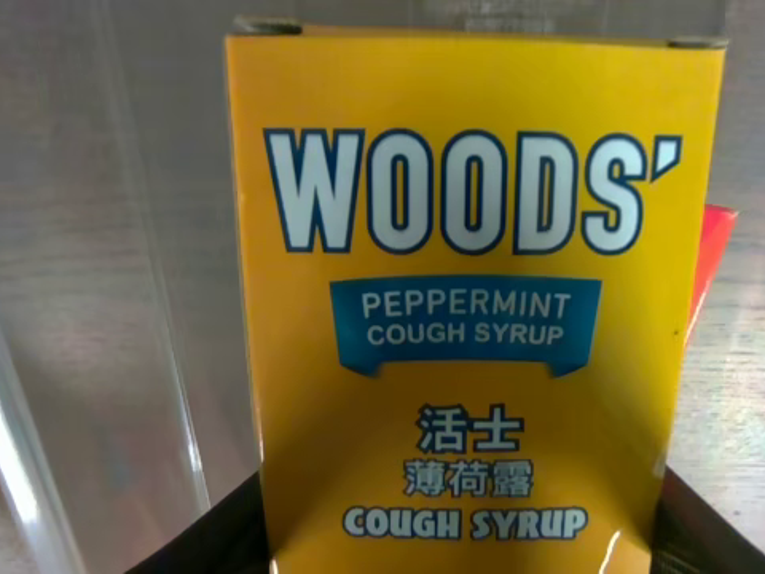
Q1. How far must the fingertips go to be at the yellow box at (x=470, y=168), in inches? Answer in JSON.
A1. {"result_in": 2.3}

